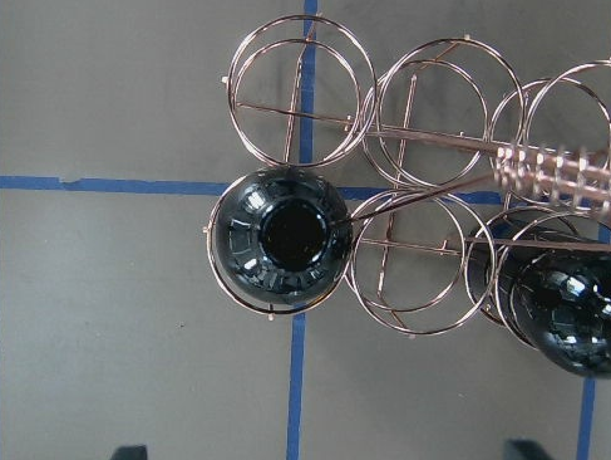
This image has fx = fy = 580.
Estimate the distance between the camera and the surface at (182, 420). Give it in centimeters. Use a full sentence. The distance from the camera to the surface at (182, 420) is 46.4 cm.
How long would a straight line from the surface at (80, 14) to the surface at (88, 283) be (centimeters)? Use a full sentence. The actual distance between the surface at (80, 14) and the surface at (88, 283) is close to 20.5 cm.
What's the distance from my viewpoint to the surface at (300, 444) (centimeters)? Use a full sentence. The surface at (300, 444) is at a depth of 47.1 cm.
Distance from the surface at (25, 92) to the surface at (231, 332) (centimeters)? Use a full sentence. The segment joining the surface at (231, 332) and the surface at (25, 92) has a length of 24.3 cm.
